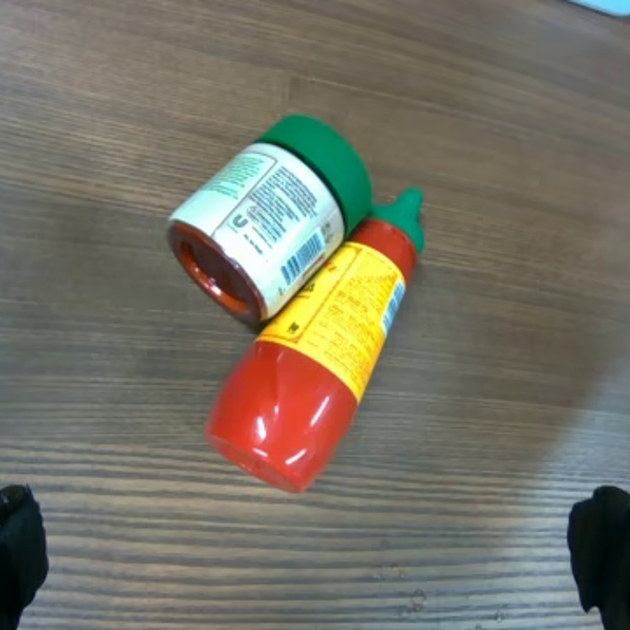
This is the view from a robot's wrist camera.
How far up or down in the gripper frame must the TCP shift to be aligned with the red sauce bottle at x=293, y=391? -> It's 64 millimeters down in the gripper's frame.
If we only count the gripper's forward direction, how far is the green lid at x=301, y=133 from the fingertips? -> 205 millimeters in the pointing direction.
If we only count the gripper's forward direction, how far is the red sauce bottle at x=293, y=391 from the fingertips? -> 135 millimeters in the pointing direction.
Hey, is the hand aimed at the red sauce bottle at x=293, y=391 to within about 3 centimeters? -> no
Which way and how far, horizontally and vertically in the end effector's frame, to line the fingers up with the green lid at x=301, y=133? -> It's 6 millimeters left and 32 millimeters up.
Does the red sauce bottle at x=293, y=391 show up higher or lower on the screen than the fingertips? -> The red sauce bottle at x=293, y=391 is higher in the picture.
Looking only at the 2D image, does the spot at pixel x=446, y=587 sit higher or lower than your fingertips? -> The spot at pixel x=446, y=587 is lower in the 2D image.
